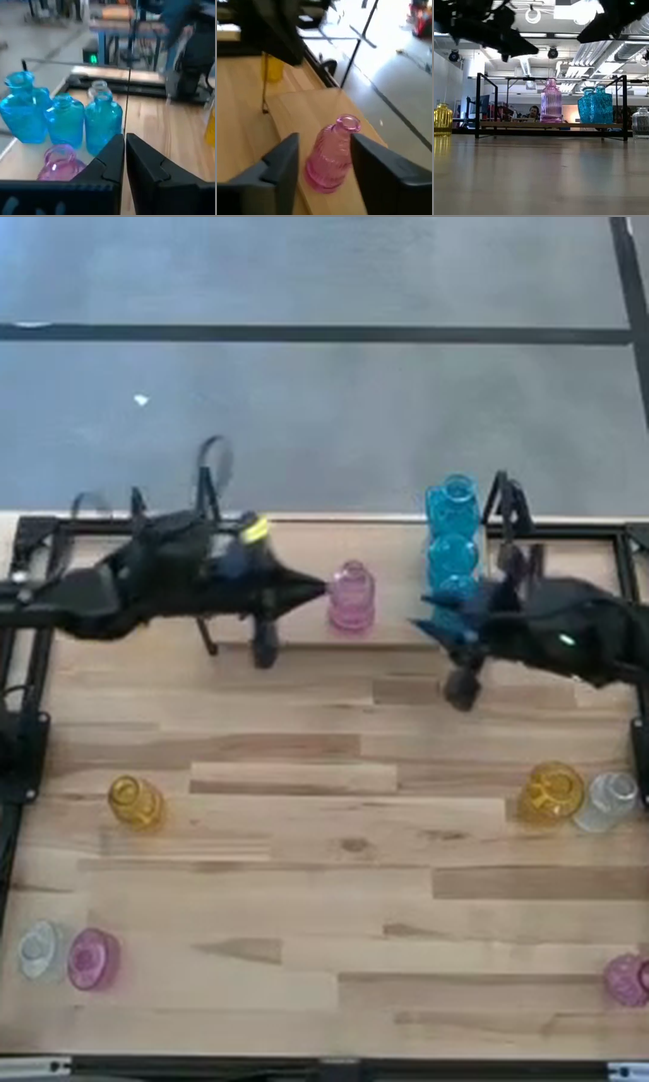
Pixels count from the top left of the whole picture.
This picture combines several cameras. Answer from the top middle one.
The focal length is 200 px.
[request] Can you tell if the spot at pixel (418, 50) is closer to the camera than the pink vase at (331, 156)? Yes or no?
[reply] no
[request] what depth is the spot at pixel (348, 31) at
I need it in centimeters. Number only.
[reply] 334.4
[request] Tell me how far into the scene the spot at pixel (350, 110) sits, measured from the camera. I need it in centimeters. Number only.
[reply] 46.3
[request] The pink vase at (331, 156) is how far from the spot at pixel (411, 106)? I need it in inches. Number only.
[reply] 85.4
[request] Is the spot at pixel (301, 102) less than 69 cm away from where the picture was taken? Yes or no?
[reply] yes
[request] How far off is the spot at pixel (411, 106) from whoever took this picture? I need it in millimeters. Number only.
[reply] 2234
